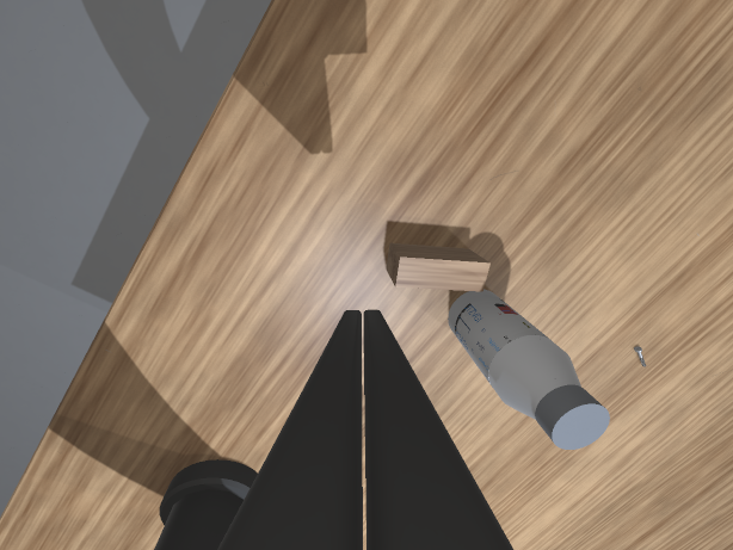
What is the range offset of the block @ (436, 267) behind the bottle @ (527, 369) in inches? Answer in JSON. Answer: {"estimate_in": 1.2}
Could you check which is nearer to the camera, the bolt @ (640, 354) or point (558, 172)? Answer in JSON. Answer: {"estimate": "point (558, 172)"}
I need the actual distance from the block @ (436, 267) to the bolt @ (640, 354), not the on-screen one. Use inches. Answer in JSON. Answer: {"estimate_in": 9.7}
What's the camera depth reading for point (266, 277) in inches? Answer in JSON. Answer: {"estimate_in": 8.8}
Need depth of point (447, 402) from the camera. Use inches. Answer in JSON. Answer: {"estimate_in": 11.4}
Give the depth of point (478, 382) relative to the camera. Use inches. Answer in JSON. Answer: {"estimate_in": 11.3}
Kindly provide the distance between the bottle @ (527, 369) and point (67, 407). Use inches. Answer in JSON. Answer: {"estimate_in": 13.3}
